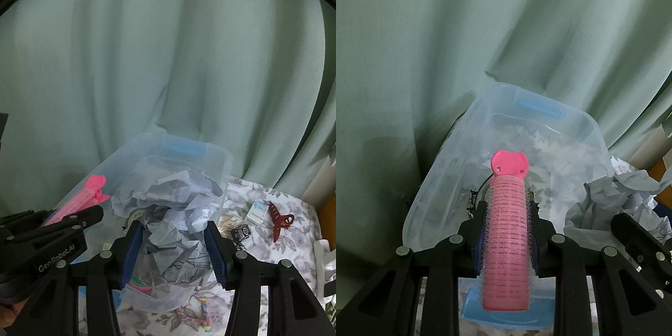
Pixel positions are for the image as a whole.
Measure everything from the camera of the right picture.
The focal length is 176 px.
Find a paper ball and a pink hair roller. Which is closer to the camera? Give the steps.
Paper ball: pixel (619, 196), depth ≈ 10.5 cm
Pink hair roller: pixel (508, 236), depth ≈ 8.3 cm
Depths: 8.3 < 10.5
Closer to the camera: pink hair roller
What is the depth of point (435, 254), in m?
0.069
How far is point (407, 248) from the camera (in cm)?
6.8
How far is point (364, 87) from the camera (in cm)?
17.2
